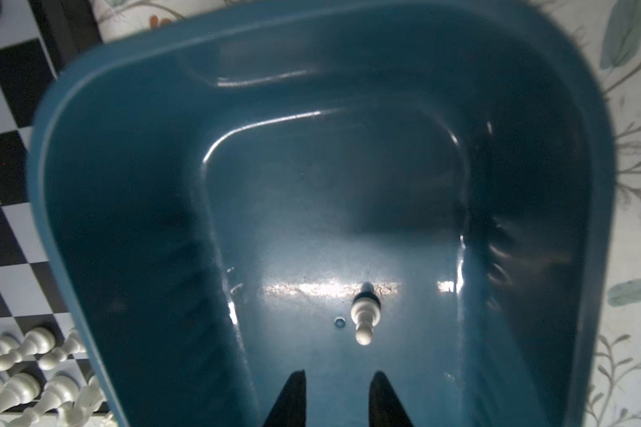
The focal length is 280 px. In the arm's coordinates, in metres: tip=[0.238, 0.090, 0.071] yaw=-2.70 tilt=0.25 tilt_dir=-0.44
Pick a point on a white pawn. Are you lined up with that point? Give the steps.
White pawn: pixel (40, 340)
Spot straight below the gripper: (352, 298)
Gap right in the image ~ -0.189 m
Gap up in the image ~ -0.033 m
Image right, in the arm's axes = (cos(yaw), sin(yaw)) = (cos(-2.70), sin(-2.70)) = (-0.904, -0.427)
Image up, in the arm's axes = (-sin(yaw), cos(yaw)) = (0.427, -0.904)
Move = gap right * image right + gap up * image up = -0.189 * (-0.904, -0.427) + (-0.033) * (0.427, -0.904) = (0.157, 0.111) m
Goal = tip + move = (0.238, 0.090) + (0.157, 0.111) = (0.395, 0.201) m
Distance to move = sqrt(0.157**2 + 0.111**2) = 0.192 m
Lined up (within 0.02 m)? 0.192 >= 0.02, so no
